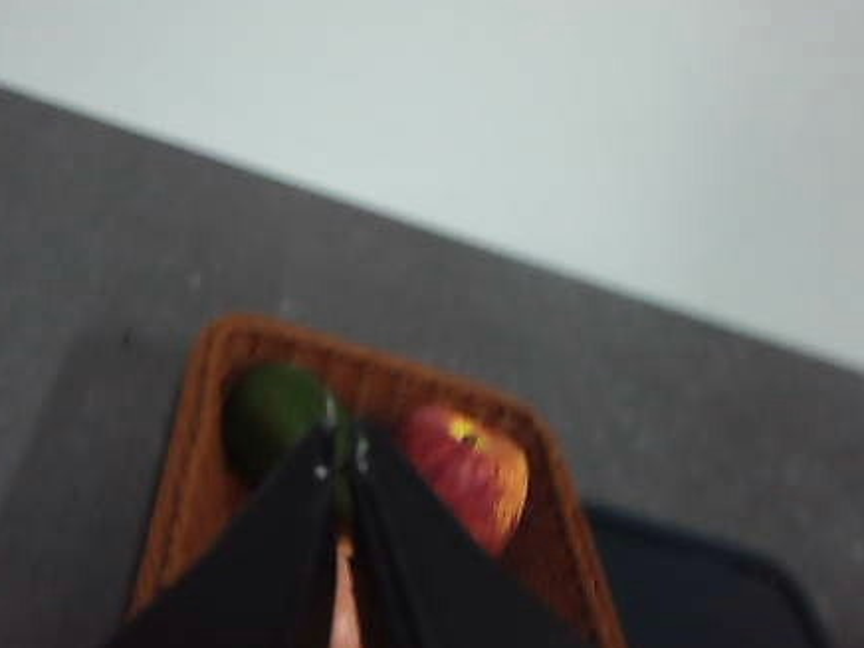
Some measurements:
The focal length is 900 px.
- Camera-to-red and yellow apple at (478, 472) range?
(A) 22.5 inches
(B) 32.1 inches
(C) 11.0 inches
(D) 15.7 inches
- (D) 15.7 inches
